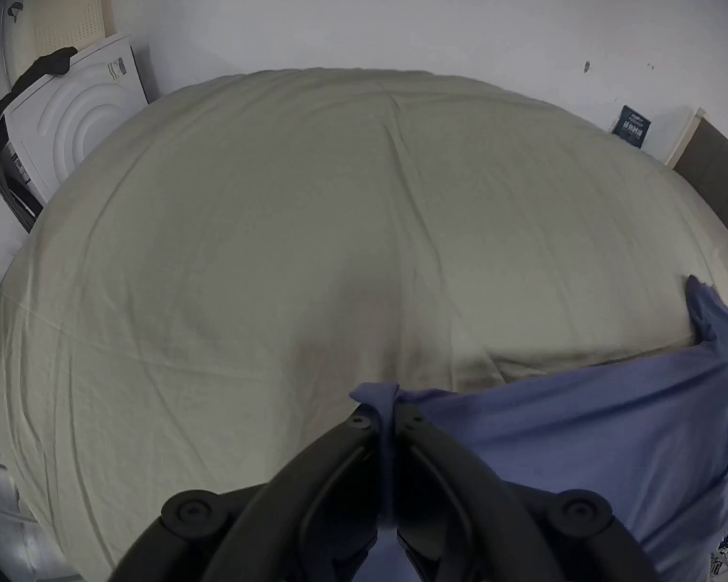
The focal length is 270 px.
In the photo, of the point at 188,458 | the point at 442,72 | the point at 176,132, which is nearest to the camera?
the point at 188,458

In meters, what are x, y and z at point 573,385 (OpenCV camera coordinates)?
(0.142, 0.067, 0.138)

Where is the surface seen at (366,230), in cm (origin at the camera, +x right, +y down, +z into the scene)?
(0.2, -5.2, 22.7)

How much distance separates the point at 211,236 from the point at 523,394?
285 mm

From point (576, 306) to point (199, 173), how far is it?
449 millimetres

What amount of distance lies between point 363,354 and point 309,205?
0.150 meters

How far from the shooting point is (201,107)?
0.438m

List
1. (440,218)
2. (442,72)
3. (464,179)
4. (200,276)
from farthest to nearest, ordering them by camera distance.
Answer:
1. (442,72)
2. (464,179)
3. (440,218)
4. (200,276)

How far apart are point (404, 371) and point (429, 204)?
0.161 metres

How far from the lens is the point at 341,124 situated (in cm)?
33.8

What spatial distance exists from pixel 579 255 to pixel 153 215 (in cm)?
48.2

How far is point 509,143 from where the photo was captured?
0.330 meters

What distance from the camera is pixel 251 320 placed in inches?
7.29

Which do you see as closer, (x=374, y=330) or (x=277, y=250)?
(x=374, y=330)

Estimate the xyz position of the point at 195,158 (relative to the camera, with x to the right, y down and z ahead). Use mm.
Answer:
(-249, -190, 310)

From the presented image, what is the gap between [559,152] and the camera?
1.106 ft

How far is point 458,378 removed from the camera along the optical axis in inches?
6.41

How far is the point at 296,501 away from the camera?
0.050 metres

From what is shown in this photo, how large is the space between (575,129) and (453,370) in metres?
0.685

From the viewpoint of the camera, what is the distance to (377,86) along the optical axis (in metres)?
0.451

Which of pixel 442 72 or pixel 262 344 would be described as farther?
pixel 442 72

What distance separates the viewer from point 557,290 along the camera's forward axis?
0.195 metres

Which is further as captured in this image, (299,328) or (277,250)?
(277,250)
